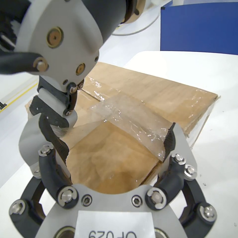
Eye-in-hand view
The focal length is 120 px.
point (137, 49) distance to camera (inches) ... 95.2
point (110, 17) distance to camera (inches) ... 3.0
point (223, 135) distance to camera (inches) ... 11.9
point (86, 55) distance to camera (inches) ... 3.5
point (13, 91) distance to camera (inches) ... 83.5
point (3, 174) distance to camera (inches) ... 40.8
